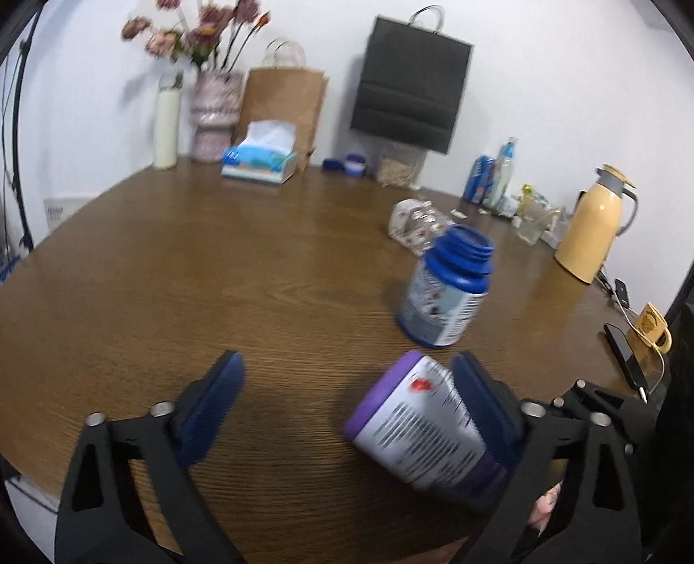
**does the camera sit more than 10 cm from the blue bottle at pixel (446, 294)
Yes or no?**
Yes

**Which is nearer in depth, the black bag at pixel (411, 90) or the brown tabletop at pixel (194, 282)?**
The brown tabletop.

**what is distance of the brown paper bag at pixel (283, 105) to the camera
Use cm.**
54.1 cm from the camera.

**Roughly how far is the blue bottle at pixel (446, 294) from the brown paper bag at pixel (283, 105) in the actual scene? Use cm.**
roughly 59.8 cm

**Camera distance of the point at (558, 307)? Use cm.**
I'd say 35.3 cm.

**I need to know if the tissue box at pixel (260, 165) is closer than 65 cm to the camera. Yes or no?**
Yes

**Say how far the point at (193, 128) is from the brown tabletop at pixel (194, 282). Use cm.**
Best guess: 60.0 cm.

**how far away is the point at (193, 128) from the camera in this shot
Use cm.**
Its depth is about 56.6 cm.

